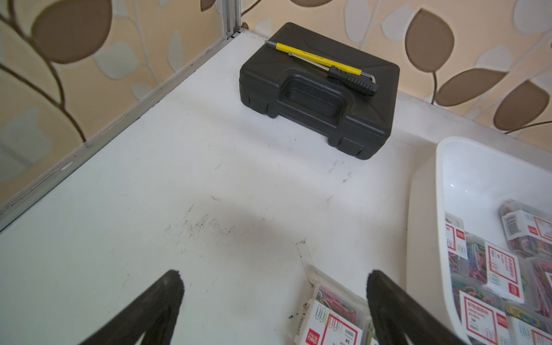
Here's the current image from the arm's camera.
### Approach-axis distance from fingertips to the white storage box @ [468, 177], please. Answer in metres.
0.182

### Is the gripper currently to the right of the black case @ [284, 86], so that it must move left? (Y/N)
N

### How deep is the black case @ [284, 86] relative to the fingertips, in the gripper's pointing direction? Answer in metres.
0.245

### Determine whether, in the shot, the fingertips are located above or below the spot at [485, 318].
above

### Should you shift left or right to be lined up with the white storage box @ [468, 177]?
right

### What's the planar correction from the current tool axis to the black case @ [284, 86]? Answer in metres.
right 0.014 and up 0.065

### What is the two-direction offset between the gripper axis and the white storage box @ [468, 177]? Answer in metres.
right 0.281 and down 0.045

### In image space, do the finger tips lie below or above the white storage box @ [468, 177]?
below

